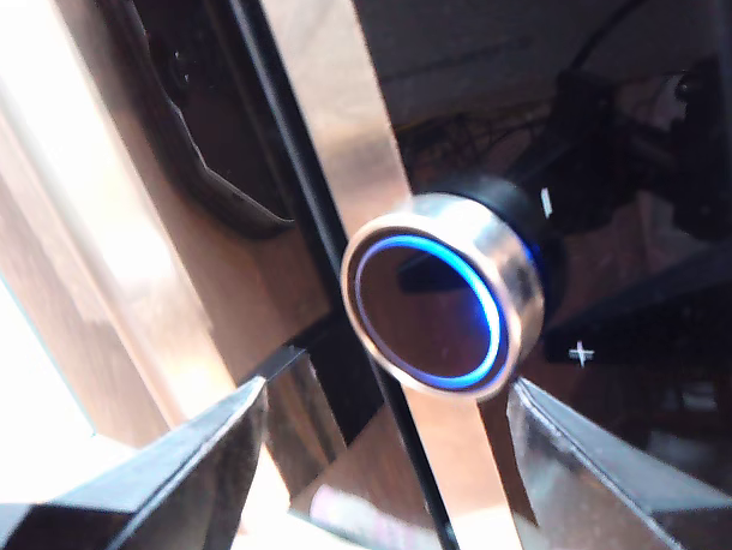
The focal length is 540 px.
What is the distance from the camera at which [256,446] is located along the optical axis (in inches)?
4.74

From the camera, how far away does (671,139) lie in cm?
10.3

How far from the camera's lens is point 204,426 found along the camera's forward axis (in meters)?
0.10

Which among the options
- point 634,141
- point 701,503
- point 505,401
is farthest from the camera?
point 505,401

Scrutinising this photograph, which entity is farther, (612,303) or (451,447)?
(451,447)

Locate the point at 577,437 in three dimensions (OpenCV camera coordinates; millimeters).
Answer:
(38, 29, 97)

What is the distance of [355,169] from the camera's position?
146 millimetres

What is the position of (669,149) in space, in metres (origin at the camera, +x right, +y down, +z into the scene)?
(0.058, -0.024, 0.104)

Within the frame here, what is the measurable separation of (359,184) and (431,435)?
0.284 feet

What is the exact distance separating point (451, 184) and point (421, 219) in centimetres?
1.6

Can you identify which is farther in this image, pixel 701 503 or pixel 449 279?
pixel 449 279

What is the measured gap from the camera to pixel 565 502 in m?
0.10

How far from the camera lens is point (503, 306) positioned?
0.12m

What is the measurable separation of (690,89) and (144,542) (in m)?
0.12

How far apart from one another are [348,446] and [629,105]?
0.16 metres

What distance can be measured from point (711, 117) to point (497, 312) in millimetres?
55

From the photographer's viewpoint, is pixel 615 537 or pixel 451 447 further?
pixel 451 447

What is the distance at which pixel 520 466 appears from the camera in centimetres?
12.1

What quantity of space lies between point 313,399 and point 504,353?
0.317ft

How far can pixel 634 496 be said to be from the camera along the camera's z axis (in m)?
0.08

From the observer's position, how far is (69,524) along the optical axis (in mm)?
63

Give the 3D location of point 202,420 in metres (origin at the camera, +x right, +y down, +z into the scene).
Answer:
(-0.031, 0.028, 0.106)

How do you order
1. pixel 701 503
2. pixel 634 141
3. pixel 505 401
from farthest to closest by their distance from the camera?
pixel 505 401, pixel 634 141, pixel 701 503
